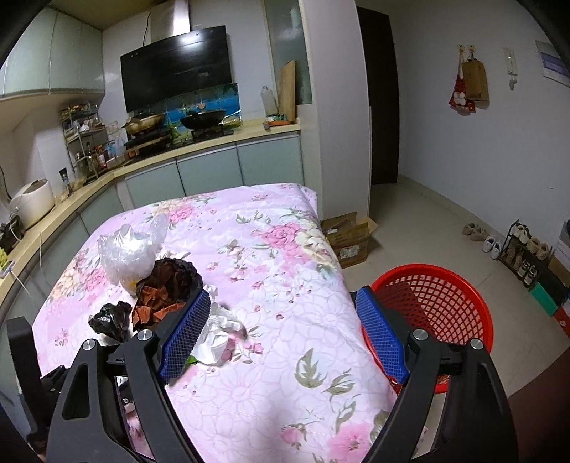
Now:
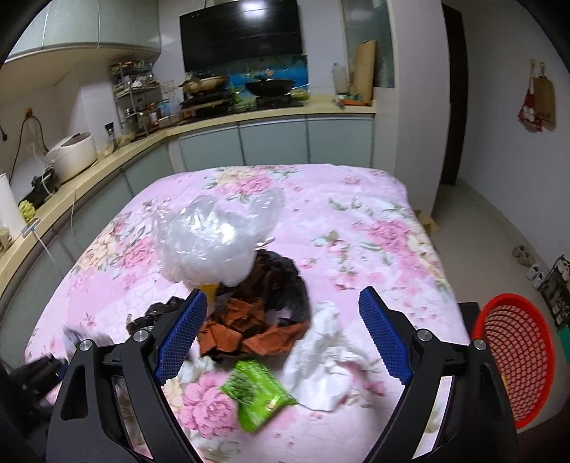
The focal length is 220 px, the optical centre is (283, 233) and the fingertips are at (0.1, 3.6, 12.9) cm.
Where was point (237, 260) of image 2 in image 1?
[141, 258]
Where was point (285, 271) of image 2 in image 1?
[187, 271]
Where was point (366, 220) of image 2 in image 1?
[263, 227]
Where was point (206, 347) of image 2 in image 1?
[135, 322]
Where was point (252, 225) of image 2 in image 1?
[151, 237]
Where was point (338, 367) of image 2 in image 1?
[222, 332]
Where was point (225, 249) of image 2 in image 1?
[134, 253]
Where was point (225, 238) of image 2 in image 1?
[134, 247]
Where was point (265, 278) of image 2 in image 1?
[174, 277]
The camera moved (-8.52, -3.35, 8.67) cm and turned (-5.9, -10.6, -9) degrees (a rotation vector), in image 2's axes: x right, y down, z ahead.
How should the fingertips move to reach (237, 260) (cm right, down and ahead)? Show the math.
Match in image 1: (141, 258)
Lens distortion: too large to triangulate
Depth by eye ≈ 14.4 cm
Right of the camera = (x - centre x) × depth / focal length = (237 - 283) × 14.4 / 220 = -3.0 cm
Down from the camera = (y - centre y) × depth / focal length = (260 - 233) × 14.4 / 220 = 1.8 cm
Offset = (right, down, depth) - fingertips = (-3.0, 1.8, 14.4) - (0.1, 3.6, 12.9) = (-3.1, -1.8, 1.5) cm
Would the fingertips close on that exact spot? no
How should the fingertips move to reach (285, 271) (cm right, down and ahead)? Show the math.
Match in image 1: (187, 271)
Lens distortion: too large to triangulate
Depth by eye ≈ 21.7 cm
Right of the camera = (x - centre x) × depth / focal length = (285 - 283) × 21.7 / 220 = 0.2 cm
Down from the camera = (y - centre y) × depth / focal length = (271 - 233) × 21.7 / 220 = 3.7 cm
Offset = (right, down, depth) - fingertips = (0.2, 3.7, 21.7) - (0.1, 3.6, 12.9) = (0.1, 0.1, 8.8) cm
Would the fingertips close on that exact spot? no
